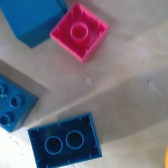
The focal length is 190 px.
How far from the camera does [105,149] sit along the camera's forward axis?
15.1 centimetres

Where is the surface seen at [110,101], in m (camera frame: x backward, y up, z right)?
(-0.153, -0.014, 0.022)

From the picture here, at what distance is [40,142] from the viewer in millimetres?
139

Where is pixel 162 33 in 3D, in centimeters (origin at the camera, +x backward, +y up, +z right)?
(-15.3, 4.1, 6.5)

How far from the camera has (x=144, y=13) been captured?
0.155 meters

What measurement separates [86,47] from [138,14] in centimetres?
5.5

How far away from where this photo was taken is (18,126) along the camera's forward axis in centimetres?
14.9

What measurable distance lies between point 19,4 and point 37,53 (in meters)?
0.043

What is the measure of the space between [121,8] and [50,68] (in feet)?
0.261

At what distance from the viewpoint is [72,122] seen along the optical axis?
14.3 centimetres

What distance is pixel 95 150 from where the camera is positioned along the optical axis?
0.134 m

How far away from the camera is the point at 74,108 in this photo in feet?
0.508

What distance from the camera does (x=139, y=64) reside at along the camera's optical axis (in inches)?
6.03

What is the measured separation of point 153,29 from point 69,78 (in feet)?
0.265
